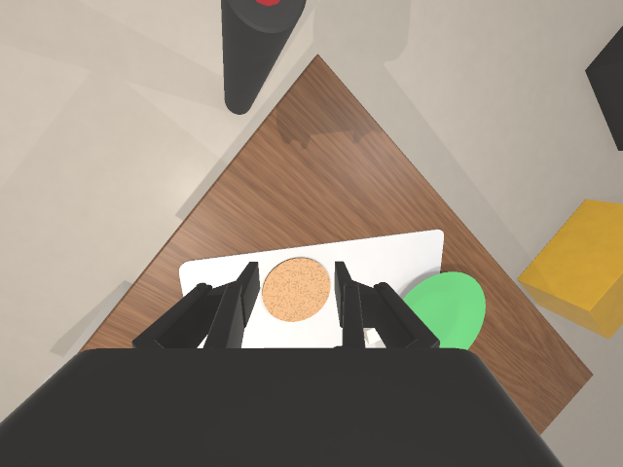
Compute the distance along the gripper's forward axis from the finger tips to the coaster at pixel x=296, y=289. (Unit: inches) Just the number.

8.4

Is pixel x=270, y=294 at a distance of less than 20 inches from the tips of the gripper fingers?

Yes

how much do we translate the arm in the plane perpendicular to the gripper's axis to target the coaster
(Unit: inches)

left: 0.6; down: 5.3

